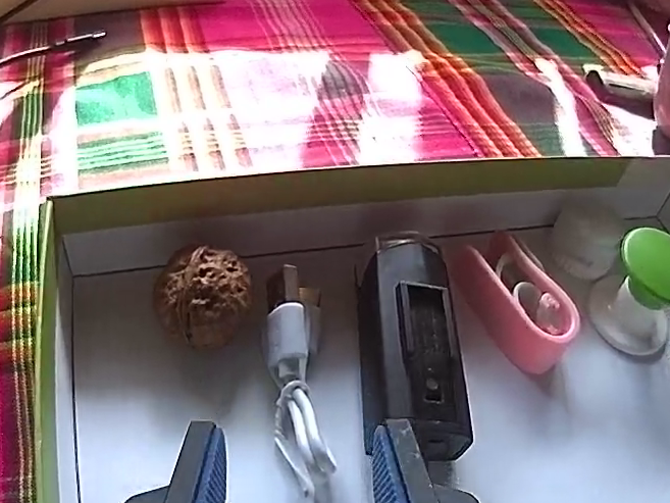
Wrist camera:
Out of the pink clip and the walnut, closest to the camera is the walnut.
The true width of the walnut is 2.7 cm.
